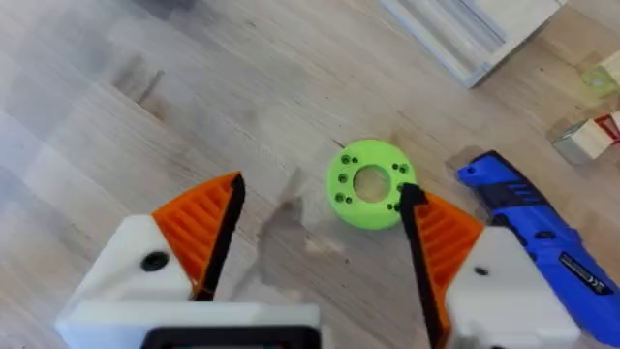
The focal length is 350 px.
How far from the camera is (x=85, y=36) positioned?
40.1 cm

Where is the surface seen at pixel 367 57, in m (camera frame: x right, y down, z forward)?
(0.058, -0.122, 0.388)

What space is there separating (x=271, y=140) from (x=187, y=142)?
9.0 cm

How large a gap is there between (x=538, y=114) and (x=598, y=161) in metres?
0.07

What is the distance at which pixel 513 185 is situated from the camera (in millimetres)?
326

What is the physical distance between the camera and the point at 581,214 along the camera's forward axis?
1.164 ft

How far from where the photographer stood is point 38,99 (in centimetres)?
39.0

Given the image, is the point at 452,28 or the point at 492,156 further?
the point at 452,28

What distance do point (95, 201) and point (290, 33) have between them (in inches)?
10.83

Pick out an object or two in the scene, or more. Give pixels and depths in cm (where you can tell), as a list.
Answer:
- green ring [368, 184]
- screwdriver [538, 228]: 31.8 cm

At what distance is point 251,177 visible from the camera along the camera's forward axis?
0.37 m

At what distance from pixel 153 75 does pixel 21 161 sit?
0.17 meters

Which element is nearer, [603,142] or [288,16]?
[603,142]

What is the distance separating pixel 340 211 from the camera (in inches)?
13.52

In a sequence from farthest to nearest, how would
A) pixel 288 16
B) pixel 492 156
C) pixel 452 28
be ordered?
pixel 288 16 > pixel 452 28 > pixel 492 156

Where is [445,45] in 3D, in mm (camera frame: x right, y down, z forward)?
(139, -132, 376)

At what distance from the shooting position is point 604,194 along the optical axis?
14.07 inches

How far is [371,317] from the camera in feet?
1.13
